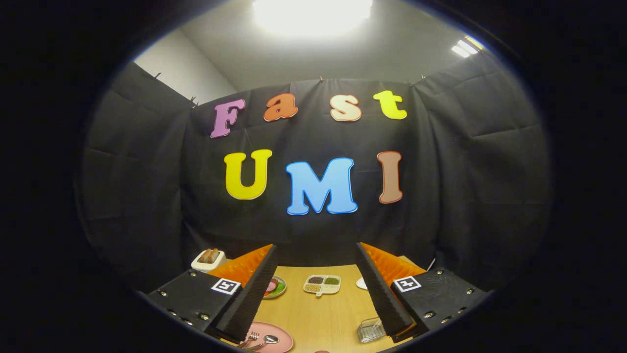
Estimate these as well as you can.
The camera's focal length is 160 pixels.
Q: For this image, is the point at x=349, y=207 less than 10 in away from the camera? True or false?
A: false
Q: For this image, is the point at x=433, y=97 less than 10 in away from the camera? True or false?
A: false
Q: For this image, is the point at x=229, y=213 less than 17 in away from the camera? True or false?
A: false
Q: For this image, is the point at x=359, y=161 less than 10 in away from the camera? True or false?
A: false
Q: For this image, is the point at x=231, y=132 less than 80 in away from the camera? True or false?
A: true
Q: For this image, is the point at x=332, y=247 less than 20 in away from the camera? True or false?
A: false
